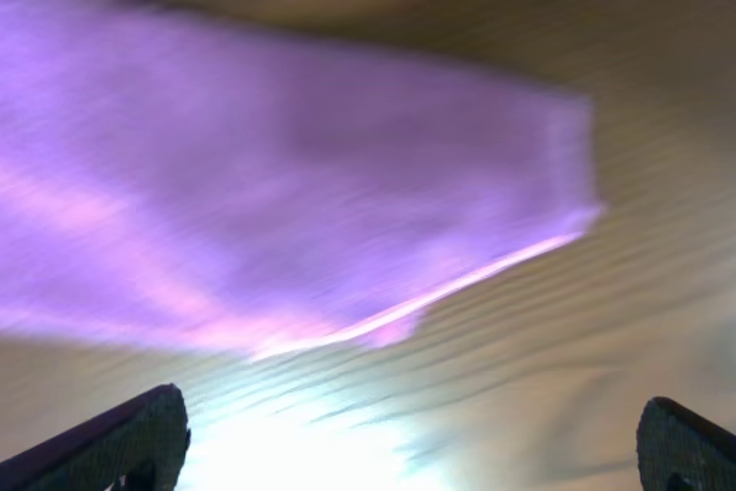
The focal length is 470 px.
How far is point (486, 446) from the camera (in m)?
0.21
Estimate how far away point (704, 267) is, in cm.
22.0
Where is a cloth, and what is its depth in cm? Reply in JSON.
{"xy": [235, 187], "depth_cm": 19.4}
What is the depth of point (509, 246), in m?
0.21
